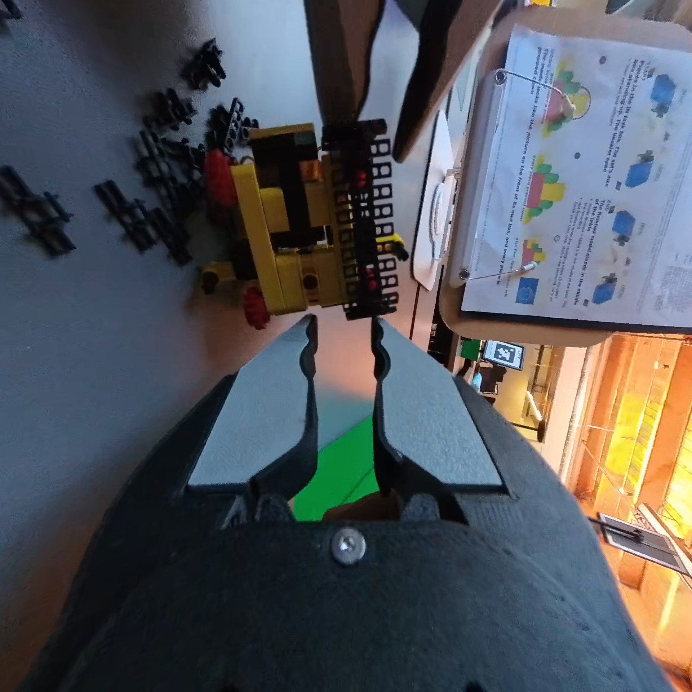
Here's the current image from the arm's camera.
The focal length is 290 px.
please estimate depth for point [470, 268]
approximately 12.9 inches

Nearer to camera: point [427, 138], or point [326, 157]?
point [326, 157]

dist point [326, 157] to point [94, 251]?
approximately 3.3 inches

point [691, 9] vs point [13, 180], which is further away
point [691, 9]

Which is nearest the camera out of point [382, 75] and point [94, 251]?
point [94, 251]

If you stretched a string from point [470, 268] straight to point [382, 75], how long would it be?
approximately 7.7 inches

Next, the distance between point [13, 180] and point [691, 9].
approximately 334.8 inches

